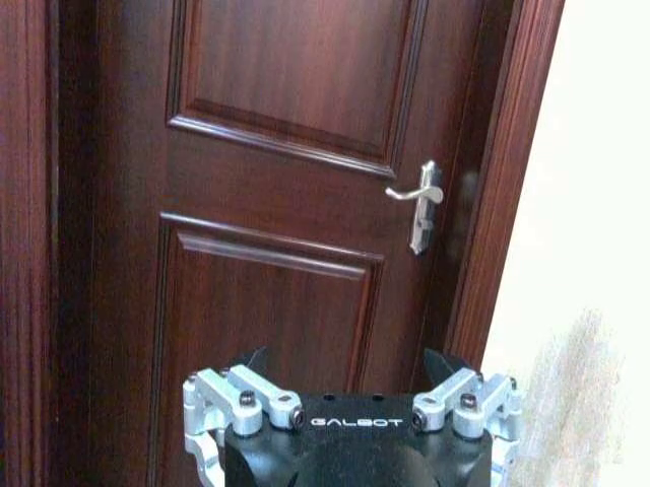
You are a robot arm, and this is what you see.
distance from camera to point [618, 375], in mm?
Approx. 742 mm.

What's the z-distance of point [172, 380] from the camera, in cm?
Approx. 72.1 cm.

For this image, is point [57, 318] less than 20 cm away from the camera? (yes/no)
No.

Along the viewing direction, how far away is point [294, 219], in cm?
Approx. 68.7 cm.

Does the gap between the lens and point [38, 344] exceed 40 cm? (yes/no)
Yes.

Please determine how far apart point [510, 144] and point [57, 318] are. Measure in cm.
Approx. 83.3 cm.

